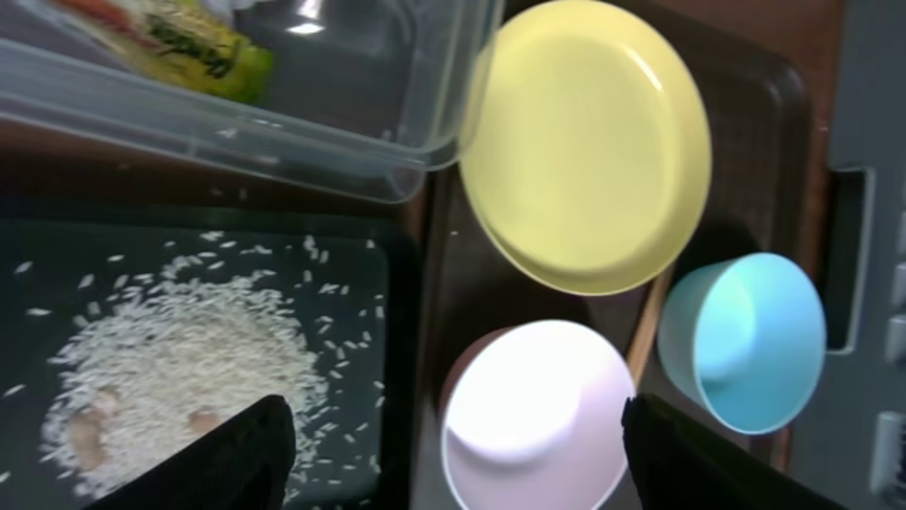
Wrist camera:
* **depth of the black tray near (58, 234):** 21.6 cm.
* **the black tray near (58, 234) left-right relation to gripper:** Left.
